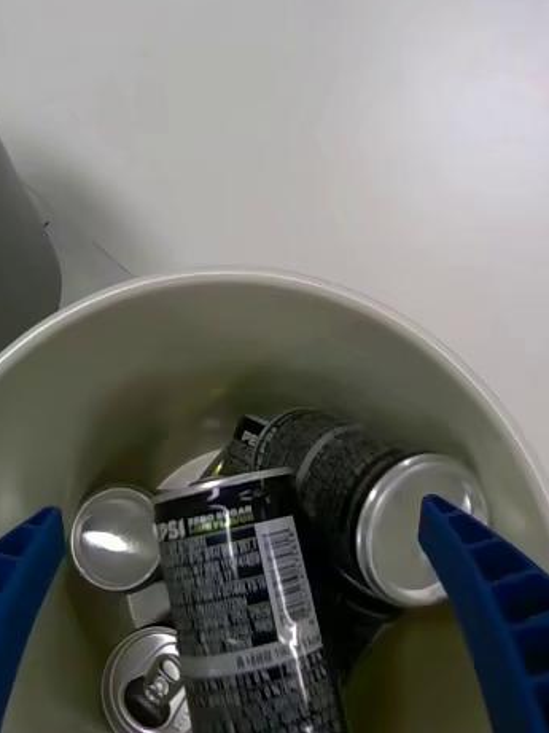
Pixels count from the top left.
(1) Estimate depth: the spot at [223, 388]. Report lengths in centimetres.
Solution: It's 31.4 cm away.
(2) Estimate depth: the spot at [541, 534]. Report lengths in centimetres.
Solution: It's 19.7 cm away.
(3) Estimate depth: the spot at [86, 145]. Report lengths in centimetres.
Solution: It's 48.3 cm away.
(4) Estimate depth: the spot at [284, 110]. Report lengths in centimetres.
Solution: It's 49.2 cm away.
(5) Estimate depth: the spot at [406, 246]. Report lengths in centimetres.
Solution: It's 46.0 cm away.
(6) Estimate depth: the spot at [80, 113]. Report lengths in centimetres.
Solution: It's 49.1 cm away.
